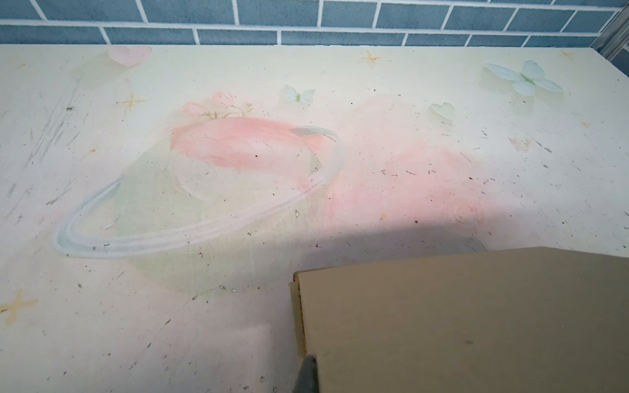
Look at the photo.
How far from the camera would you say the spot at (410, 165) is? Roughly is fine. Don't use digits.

thirty-one centimetres

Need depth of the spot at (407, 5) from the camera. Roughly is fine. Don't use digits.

forty-five centimetres

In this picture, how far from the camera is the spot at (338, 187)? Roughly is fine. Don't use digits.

twenty-eight centimetres

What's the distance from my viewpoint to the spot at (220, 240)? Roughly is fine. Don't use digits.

twenty-four centimetres

